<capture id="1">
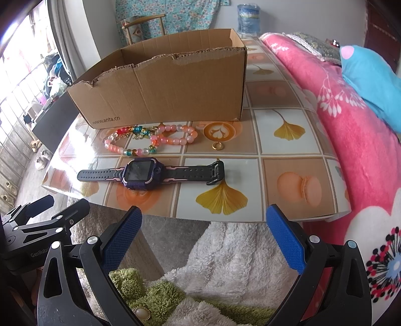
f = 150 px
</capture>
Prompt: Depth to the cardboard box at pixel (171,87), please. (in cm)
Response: approximately 18.5 centimeters

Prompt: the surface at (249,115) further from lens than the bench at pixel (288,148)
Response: yes

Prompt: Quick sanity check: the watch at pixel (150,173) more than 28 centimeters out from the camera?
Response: no

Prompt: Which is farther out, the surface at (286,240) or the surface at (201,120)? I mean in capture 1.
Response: the surface at (201,120)

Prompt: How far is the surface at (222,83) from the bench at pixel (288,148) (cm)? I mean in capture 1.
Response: approximately 12.2 centimeters

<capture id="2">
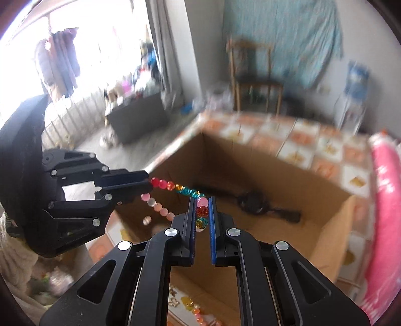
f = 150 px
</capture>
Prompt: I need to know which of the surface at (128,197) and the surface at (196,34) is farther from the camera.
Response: the surface at (196,34)

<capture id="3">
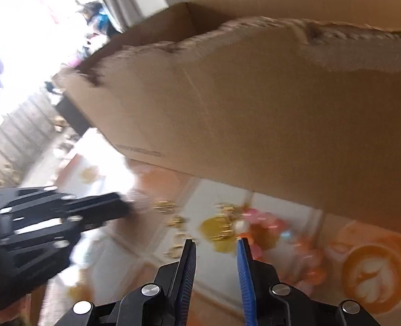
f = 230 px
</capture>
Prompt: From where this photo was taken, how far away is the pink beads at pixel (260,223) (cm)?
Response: approximately 17.1 centimeters

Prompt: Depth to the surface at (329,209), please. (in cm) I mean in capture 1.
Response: approximately 13.4 centimeters

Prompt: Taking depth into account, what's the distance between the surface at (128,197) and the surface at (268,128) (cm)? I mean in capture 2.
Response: approximately 39.6 centimeters

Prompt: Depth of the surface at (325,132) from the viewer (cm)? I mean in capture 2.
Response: approximately 34.7 centimeters

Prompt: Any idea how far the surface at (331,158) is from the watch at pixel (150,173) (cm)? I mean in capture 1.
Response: approximately 24.9 centimeters

